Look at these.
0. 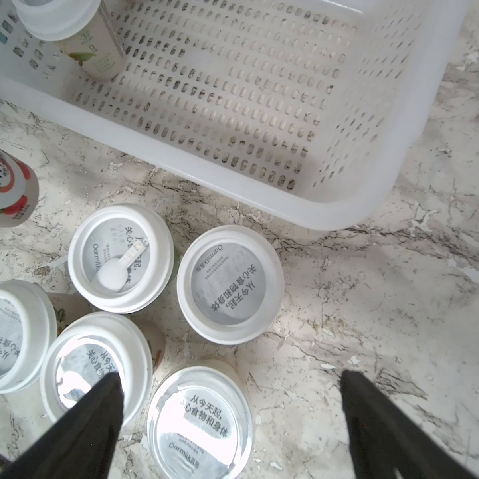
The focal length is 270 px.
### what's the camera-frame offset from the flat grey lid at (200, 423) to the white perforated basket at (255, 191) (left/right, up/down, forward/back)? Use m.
Right 0.033 m, up 0.136 m and back 0.027 m

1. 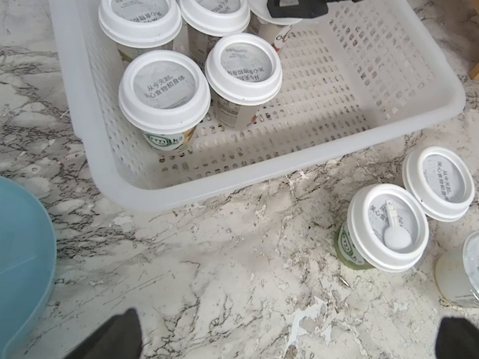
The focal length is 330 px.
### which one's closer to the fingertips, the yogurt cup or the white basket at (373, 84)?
The yogurt cup

